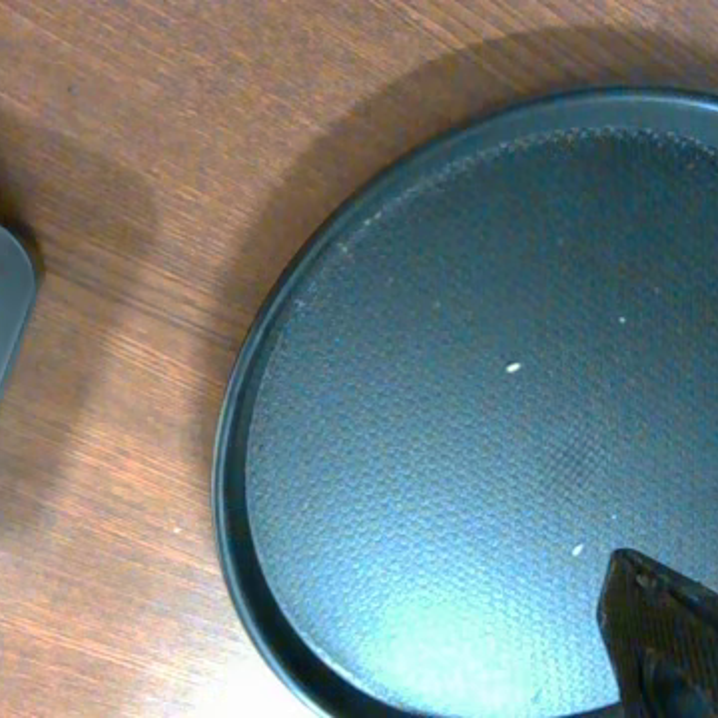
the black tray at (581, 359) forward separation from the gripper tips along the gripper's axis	21.8 centimeters
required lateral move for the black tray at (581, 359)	Right
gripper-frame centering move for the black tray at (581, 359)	14.3 centimeters to the right, then 6.9 centimeters down
